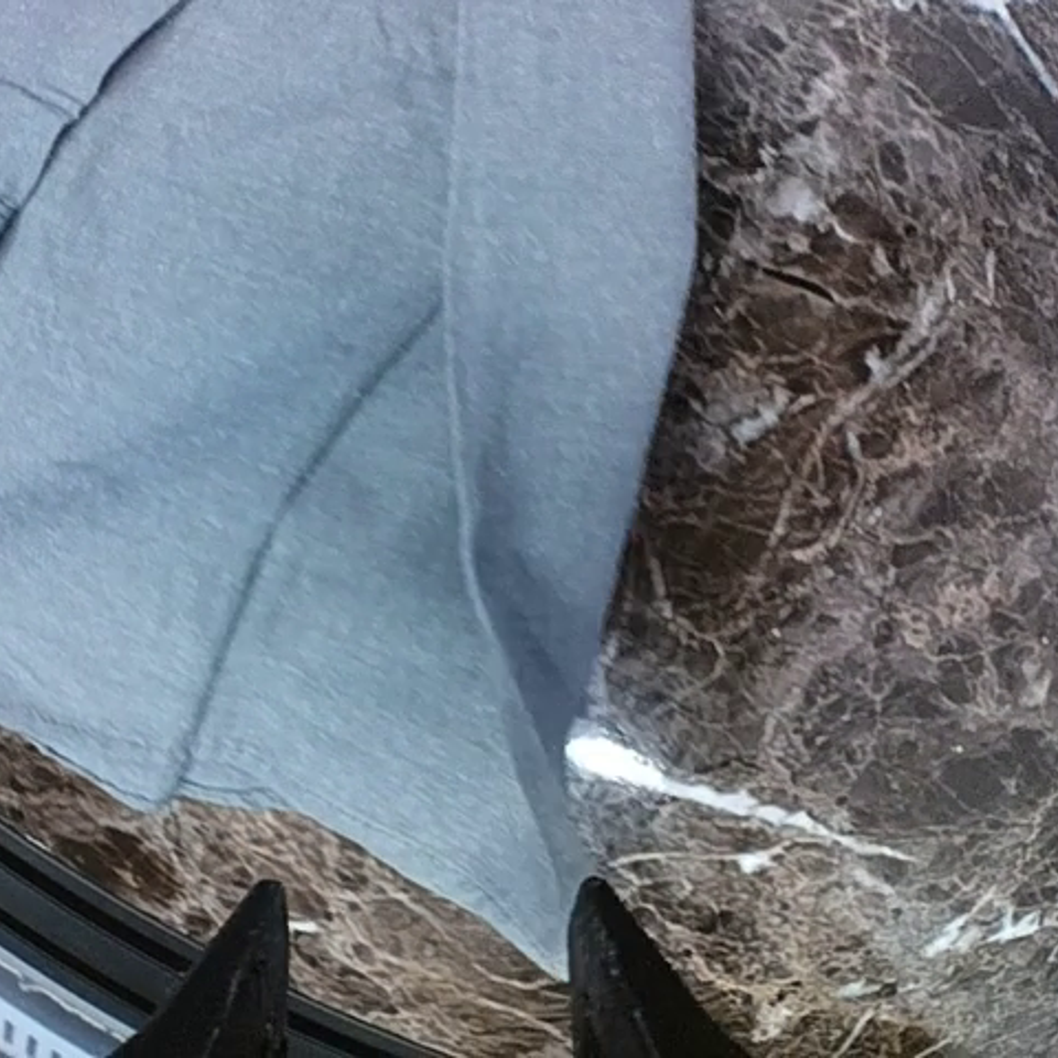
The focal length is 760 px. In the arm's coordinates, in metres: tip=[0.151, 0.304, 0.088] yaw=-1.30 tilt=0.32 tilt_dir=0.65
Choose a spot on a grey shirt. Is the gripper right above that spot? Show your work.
Grey shirt: pixel (199, 413)
Spot straight below the gripper: (466, 736)
Offset right in the image: about -0.059 m
Offset up in the image: about 0.066 m
Image right, in the arm's axes = (cos(yaw), sin(yaw)) = (cos(-1.30), sin(-1.30)) = (0.267, -0.964)
Image up, in the arm's axes = (-sin(yaw), cos(yaw)) = (0.964, 0.267)
Move = offset right * image right + offset up * image up = -0.059 * (0.267, -0.964) + 0.066 * (0.964, 0.267) = (0.048, 0.074) m
Goal = tip + move = (0.151, 0.304) + (0.048, 0.074) = (0.199, 0.378) m
Length of the move = sqrt(0.048^2 + 0.074^2) = 0.088 m
Lined up (within 0.02 m)? 0.088 >= 0.02, so no
